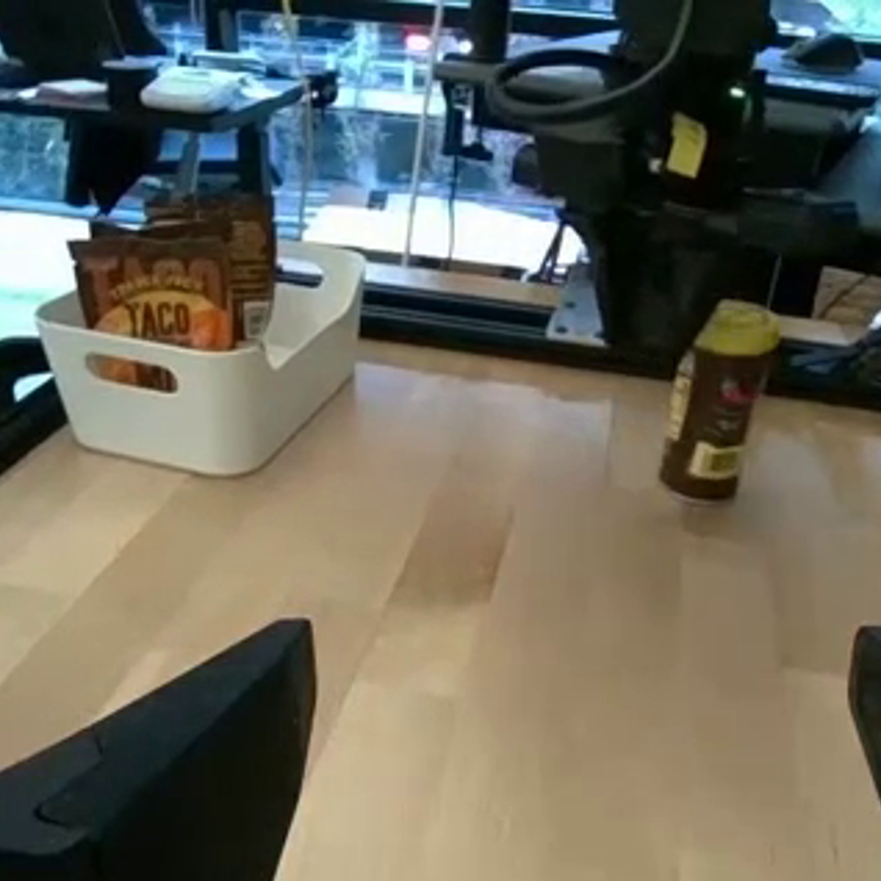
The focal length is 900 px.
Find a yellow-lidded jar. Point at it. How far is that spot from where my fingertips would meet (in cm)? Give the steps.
Where the fingertips would meet: pixel (562, 664), depth ~ 11.0 cm
Yellow-lidded jar: pixel (718, 405), depth ~ 49.0 cm
Forward = object depth - fingertip depth = 49.0 - 11.0 = 38.0 cm
Right of the fingertips ~ 12.1 cm
Down from the fingertips ~ -7.5 cm
Straight-line distance = sqrt(forward**2 + right**2 + down**2) = sqrt(38.0**2 + 12.1**2 + (-7.5)**2) = 40.6 cm
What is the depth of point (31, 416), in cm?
53.8
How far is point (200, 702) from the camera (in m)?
0.081
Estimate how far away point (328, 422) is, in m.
0.584
